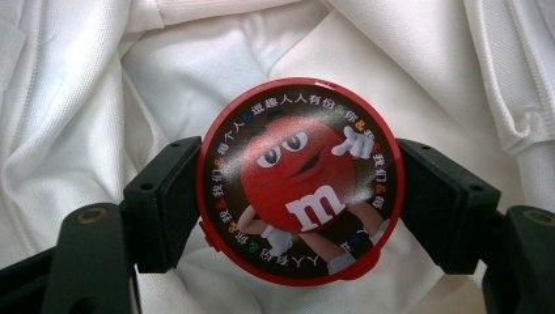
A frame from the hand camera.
- the round red-rimmed candy tin located at (301,173) width estimate: 5.5cm
